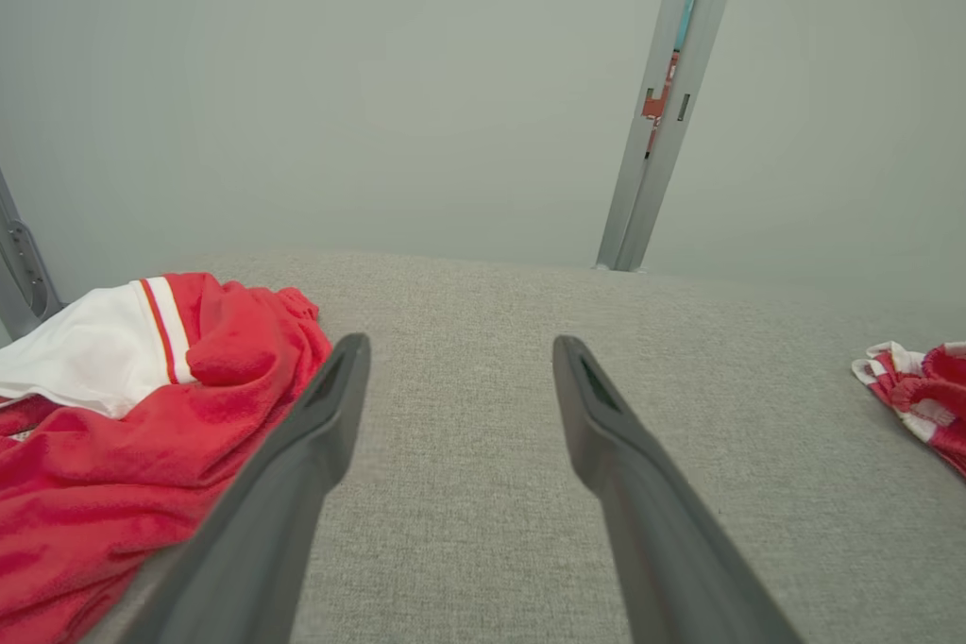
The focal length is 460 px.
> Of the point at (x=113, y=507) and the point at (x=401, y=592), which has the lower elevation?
The point at (x=401, y=592).
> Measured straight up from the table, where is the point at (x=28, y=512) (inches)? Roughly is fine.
About 1 inch.
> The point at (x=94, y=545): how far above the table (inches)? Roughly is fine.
About 1 inch.
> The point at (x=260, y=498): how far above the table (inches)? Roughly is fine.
About 5 inches.
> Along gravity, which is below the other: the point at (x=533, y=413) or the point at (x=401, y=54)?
The point at (x=533, y=413).
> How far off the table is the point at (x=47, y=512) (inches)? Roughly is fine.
About 1 inch.
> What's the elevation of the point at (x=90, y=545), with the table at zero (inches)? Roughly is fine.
About 1 inch.
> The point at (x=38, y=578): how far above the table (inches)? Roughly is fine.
About 1 inch.
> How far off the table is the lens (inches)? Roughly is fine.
About 7 inches.
